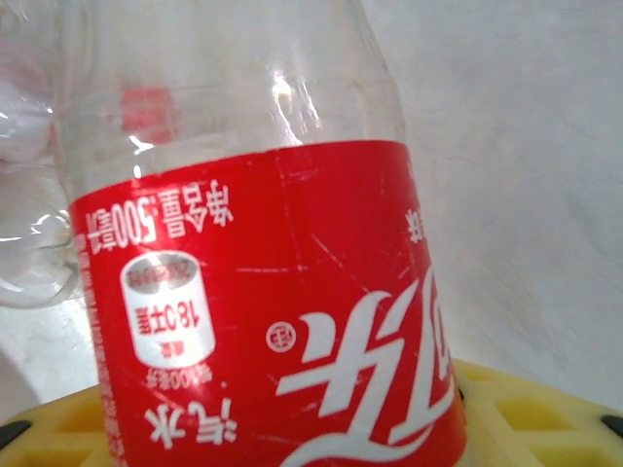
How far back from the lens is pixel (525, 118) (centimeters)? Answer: About 22.4 cm.
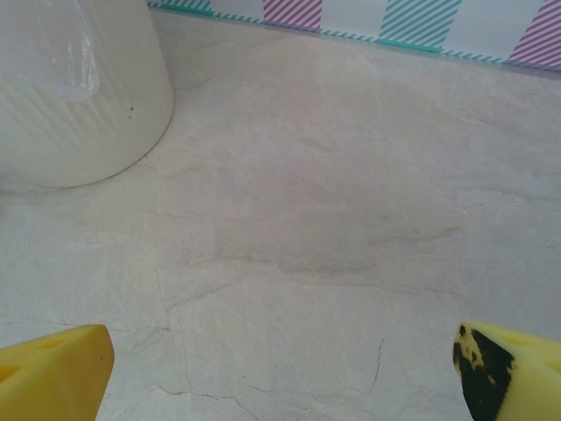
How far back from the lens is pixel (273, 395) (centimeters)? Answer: About 28.0 cm.
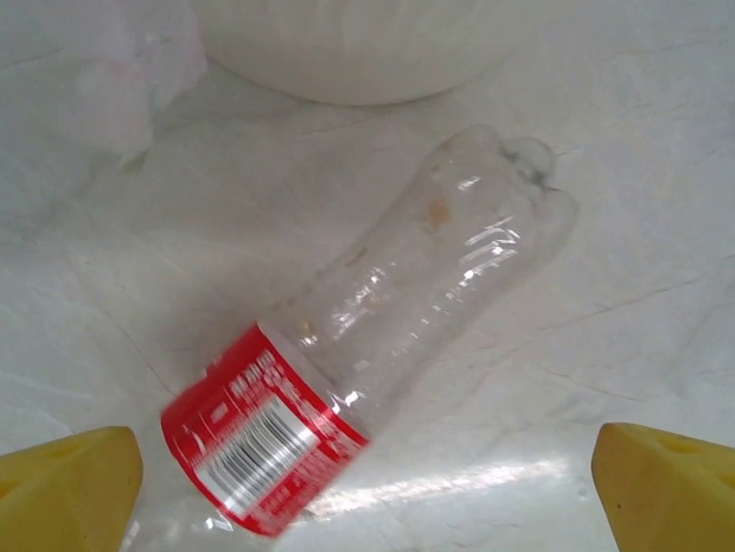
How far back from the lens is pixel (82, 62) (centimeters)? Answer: About 18.7 cm.
